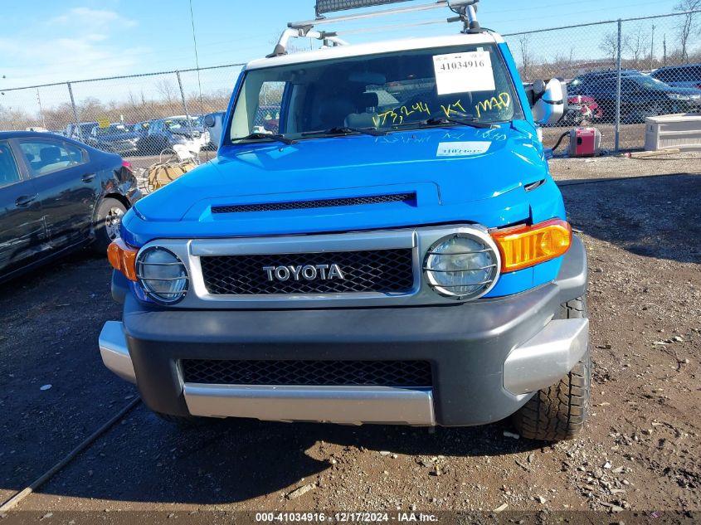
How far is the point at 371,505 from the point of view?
2.54m

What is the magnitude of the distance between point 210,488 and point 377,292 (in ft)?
4.41

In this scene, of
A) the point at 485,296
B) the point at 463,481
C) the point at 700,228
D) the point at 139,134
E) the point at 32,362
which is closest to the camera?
the point at 485,296

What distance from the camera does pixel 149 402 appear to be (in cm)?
242

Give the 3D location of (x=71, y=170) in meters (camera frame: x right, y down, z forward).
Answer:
(-3.09, -1.02, 6.37)

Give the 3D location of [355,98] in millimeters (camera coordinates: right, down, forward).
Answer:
(32, -1047, 3660)

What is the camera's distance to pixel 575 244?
2678mm

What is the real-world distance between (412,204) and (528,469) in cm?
141

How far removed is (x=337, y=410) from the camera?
2.16 meters

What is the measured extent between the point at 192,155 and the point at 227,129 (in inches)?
329

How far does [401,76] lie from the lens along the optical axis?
360 centimetres

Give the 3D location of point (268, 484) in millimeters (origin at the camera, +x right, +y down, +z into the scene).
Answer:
(-392, 1061, 2740)

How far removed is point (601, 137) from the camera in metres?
14.5

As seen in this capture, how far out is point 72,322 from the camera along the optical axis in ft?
16.6

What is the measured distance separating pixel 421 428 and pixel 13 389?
2856 millimetres

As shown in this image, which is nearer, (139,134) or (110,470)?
(110,470)

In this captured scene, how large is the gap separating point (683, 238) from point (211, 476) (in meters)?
5.22

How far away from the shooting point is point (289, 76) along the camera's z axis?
12.8ft

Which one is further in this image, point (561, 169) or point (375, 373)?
point (561, 169)

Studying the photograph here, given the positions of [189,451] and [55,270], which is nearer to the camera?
[189,451]

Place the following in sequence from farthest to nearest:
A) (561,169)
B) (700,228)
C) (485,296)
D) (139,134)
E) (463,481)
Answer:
(139,134) → (561,169) → (700,228) → (463,481) → (485,296)

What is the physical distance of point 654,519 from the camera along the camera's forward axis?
2.29 metres

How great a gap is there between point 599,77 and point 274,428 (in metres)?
17.3
